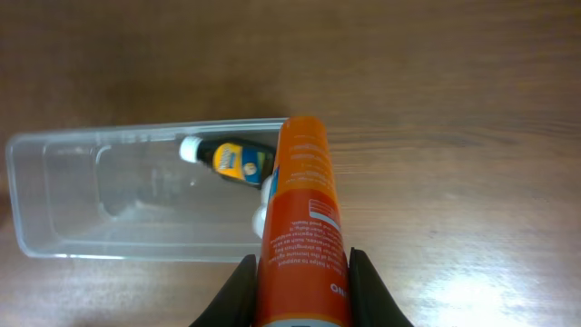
**Question:** Estimate the real-world distance between the surface at (382,97) and the orange tube at (302,209). (Unit: cm) Answer in a sentence.
**Answer:** My estimate is 28.5 cm.

**Question:** Please tell me the depth of the orange tube at (302,209) as seen from the camera. (Unit: cm) Tell me briefly.
**Answer:** Roughly 9.3 cm.

**Question:** How much is the distance from the surface at (54,153) to the surface at (132,90), in cm? Tell me briefly.
**Answer:** Estimated: 11.8 cm.

**Question:** Depth of the surface at (291,25) from the viewer, in cm? Tell me briefly.
**Answer:** Looks like 35.0 cm.

**Question:** From where this photo was taken, how far away is the surface at (132,90), in cm? Tell me briefly.
**Answer:** Looks like 38.1 cm.

**Question:** the depth at the surface at (54,153), in cm? Tell me briefly.
**Answer:** Approximately 34.7 cm.

